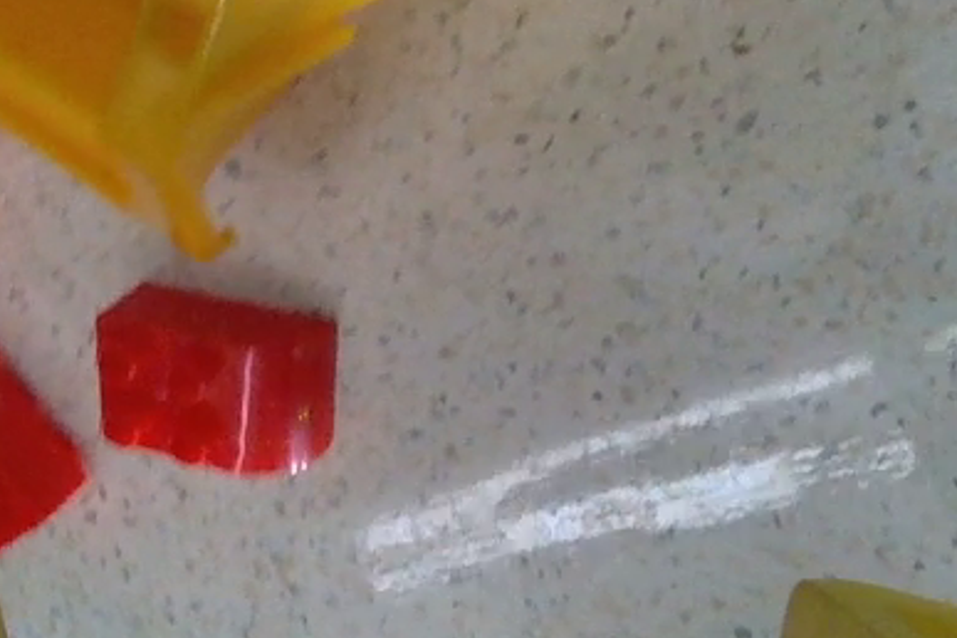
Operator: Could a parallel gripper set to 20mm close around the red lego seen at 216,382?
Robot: No.
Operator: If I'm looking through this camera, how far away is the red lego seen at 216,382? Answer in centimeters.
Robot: 19.6cm or so.
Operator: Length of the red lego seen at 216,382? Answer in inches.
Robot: Best guess, 2.0in.
